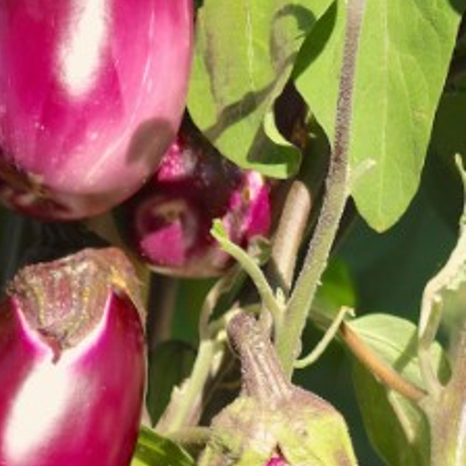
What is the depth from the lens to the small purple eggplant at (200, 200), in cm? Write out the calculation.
Opposite edges: (234, 163), (151, 270)
Physical span parallel to the image plane ≈ 3.8 cm
Span in the image = √((234 − 151)² + (270 − 163)²) = 135 px
Focal length ≈ 5000 px
Depth = focal length × physical span ÷ span in the image = 5000 × 3.8 ÷ 135 = 140.7 cm
